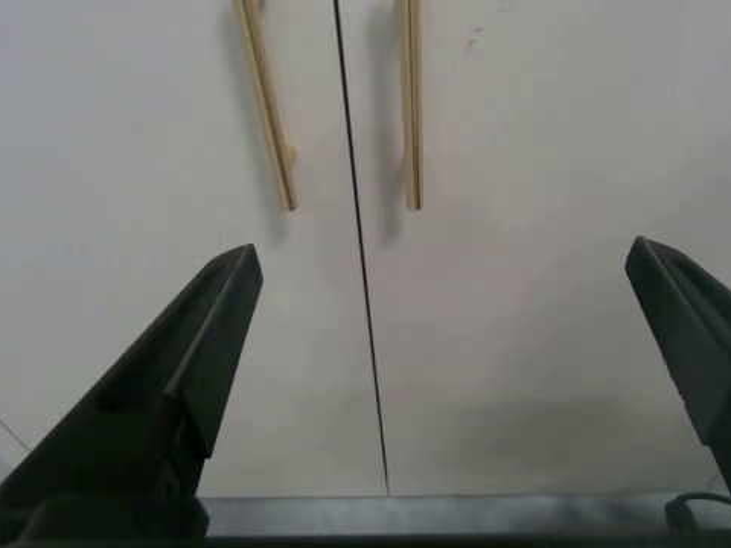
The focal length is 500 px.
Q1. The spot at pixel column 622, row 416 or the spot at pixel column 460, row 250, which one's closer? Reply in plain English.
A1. The spot at pixel column 460, row 250 is closer to the camera.

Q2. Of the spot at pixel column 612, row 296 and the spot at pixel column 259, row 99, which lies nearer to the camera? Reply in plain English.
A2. Going with the spot at pixel column 259, row 99.

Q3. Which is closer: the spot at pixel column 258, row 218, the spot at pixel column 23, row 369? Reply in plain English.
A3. It's the spot at pixel column 258, row 218.

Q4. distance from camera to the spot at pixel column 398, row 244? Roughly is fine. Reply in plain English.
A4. 355 millimeters.

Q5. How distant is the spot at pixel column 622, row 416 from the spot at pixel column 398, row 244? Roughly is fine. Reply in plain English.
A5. About 331 millimeters apart.

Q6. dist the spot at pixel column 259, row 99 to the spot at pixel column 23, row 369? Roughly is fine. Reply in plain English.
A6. About 346 millimeters.

